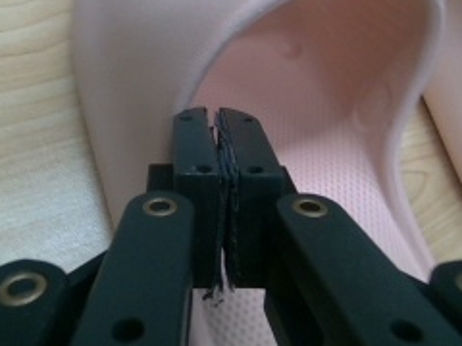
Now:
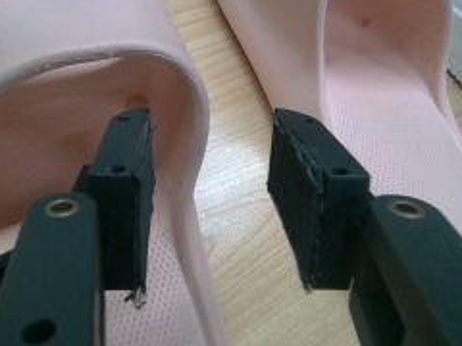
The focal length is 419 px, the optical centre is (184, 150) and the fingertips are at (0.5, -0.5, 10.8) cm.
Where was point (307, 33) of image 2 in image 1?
out of view
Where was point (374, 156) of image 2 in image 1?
out of view
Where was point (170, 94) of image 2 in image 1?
[363, 36]
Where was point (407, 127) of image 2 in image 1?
out of view
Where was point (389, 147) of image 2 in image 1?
out of view
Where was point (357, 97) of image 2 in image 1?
out of view
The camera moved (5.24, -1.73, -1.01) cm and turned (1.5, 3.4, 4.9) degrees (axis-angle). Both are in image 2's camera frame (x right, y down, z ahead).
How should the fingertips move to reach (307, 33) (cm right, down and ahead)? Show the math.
Same point in image 1: out of view, so can't triangulate
Depth by eye ≈ 19.7 cm
Right of the camera = (x − centre x) × depth ÷ focal length = (307 − 184) × 19.7 ÷ 419 = 5.8 cm
Down from the camera = (y − centre y) × depth ÷ focal length = (33 − 150) × 19.7 ÷ 419 = -5.5 cm
From the fingertips = (right, down, depth) − fingertips = (5.8, -5.5, 19.7) − (0.5, -0.5, 10.8) = (5.3, -5.0, 8.9) cm
Between the fingers? no
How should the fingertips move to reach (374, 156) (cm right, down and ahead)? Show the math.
Same point in image 1: out of view, so can't triangulate
Depth by eye ≈ 18.7 cm
Right of the camera = (x − centre x) × depth ÷ focal length = (374 − 184) × 18.7 ÷ 419 = 8.5 cm
Down from the camera = (y − centre y) × depth ÷ focal length = (156 − 150) × 18.7 ÷ 419 = 0.3 cm
From the fingertips = (right, down, depth) − fingertips = (8.5, 0.3, 18.7) − (0.5, -0.5, 10.8) = (8.0, 0.8, 7.9) cm
Between the fingers? no
